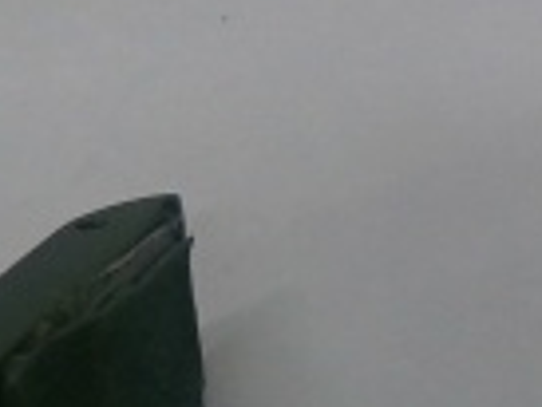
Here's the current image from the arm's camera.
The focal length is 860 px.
Relative to the camera, the point at [365, 163] sits at a depth of 124 mm.
In the depth comparison of the point at [492, 191] and the point at [223, 37], the closer one is the point at [492, 191].
The distance from the camera to the point at [227, 353] is 110 mm.
